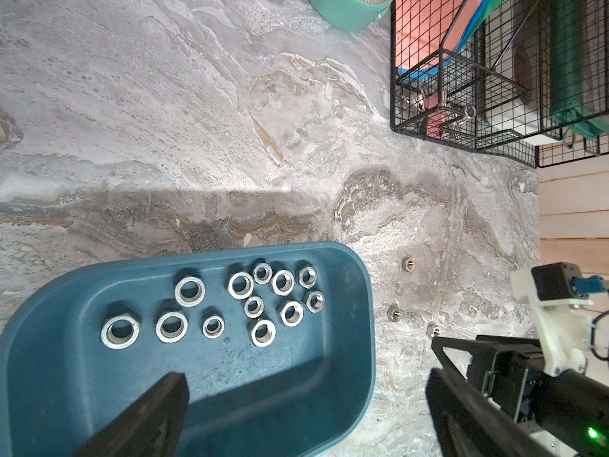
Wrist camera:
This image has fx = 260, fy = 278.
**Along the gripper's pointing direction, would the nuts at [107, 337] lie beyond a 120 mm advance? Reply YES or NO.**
NO.

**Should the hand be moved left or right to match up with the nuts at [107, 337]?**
Left.

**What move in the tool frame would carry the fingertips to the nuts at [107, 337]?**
147 mm left, 61 mm down and 74 mm forward.

